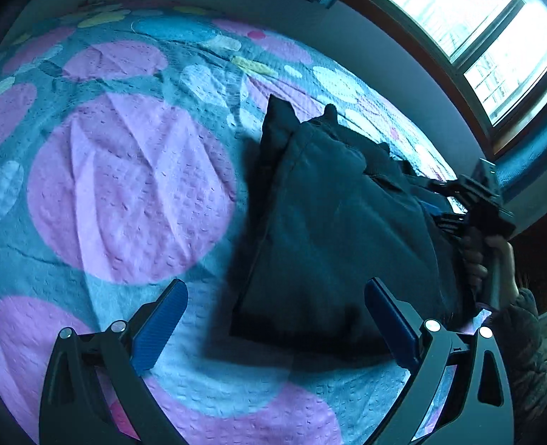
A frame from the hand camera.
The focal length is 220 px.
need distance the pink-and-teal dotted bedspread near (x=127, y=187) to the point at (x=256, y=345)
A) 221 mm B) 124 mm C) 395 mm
B

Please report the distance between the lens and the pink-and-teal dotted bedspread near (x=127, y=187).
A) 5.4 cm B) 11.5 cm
B

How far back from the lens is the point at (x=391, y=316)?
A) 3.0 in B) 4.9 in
A

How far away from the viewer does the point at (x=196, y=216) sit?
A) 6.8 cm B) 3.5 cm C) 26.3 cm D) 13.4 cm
D

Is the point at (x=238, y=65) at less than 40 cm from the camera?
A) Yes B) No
A

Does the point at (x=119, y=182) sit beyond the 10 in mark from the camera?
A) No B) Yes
A

